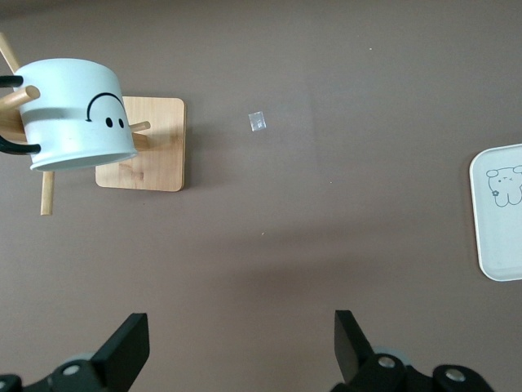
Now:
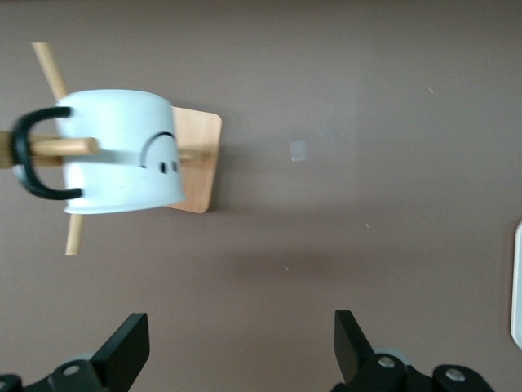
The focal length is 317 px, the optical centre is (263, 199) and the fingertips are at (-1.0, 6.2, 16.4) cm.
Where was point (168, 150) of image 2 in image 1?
[114, 109]
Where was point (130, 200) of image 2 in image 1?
[81, 149]
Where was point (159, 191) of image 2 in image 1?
[107, 141]
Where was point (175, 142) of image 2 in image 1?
[121, 104]
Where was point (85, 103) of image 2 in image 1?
[33, 71]
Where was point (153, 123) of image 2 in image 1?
[97, 85]
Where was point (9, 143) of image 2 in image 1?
out of view
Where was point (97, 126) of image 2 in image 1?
[45, 88]
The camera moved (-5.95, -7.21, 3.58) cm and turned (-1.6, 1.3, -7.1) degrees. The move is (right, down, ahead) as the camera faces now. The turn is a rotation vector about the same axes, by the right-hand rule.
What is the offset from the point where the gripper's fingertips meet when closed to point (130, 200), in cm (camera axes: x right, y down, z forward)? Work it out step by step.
Match in image 1: (81, 149)
Lens distortion: small
Corrected for the turn = (81, 149) rotated by (1.6, -1.3, 7.1) degrees = (79, 116)
Disparity in y = 116 - 200 = -84 px
Pixels from centre = 116 - 199 = -83 px
Depth = (focal length * move down - pixels from centre * move ahead) / disparity = (317 * (-7.21) - (-83) * 3.58) / (-84) = (-2285.57 - (-297.14)) / (-84) = -1988.43 / (-84) = 23.7 cm
Right of the camera = (x - centre x) * depth / focal length = (130 - 263) * 23.7 / 317 = -9.9 cm
Down from the camera = (y - centre y) * depth / focal length = (200 - 199) * 23.7 / 317 = 0.1 cm
From the fingertips = (right, down, depth) - fingertips = (-9.9, 0.1, 23.7) - (-1.0, 6.2, 16.4) = (-8.9, -6.1, 7.3) cm
Between the fingers? no
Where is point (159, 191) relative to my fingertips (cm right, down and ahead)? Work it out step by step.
Match in image 1: (107, 141)
Lens distortion: small
Corrected for the turn = (107, 141) rotated by (1.6, -1.3, 7.1) degrees = (106, 111)
Disparity in y = 111 - 191 = -80 px
Pixels from centre = 111 - 199 = -88 px
Depth = (focal length * move down - pixels from centre * move ahead) / disparity = (317 * (-7.21) - (-88) * 3.58) / (-80) = (-2285.57 - (-315.04)) / (-80) = -1970.53 / (-80) = 24.6 cm
Right of the camera = (x - centre x) * depth / focal length = (159 - 263) * 24.6 / 317 = -8.1 cm
Down from the camera = (y - centre y) * depth / focal length = (191 - 199) * 24.6 / 317 = -0.6 cm
From the fingertips = (right, down, depth) - fingertips = (-8.1, -0.6, 24.6) - (-1.0, 6.2, 16.4) = (-7.1, -6.8, 8.2) cm
Between the fingers? no
